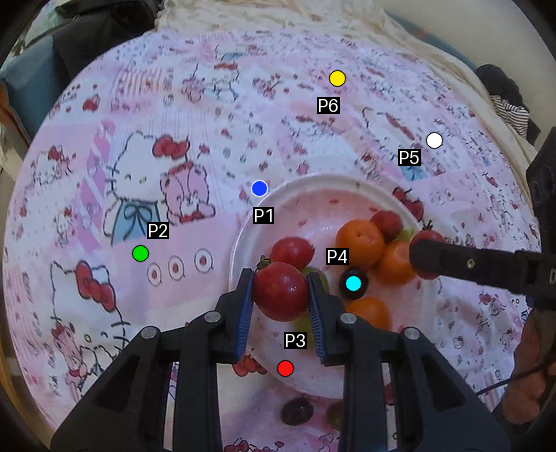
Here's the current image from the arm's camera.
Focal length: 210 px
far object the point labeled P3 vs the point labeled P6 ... The point labeled P6.
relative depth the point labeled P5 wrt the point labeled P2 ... 139 mm.
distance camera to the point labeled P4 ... 164 mm.
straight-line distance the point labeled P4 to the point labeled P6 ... 347 mm.
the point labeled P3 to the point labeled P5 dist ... 399 mm.
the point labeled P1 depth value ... 192 mm.
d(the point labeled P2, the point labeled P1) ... 118 mm.
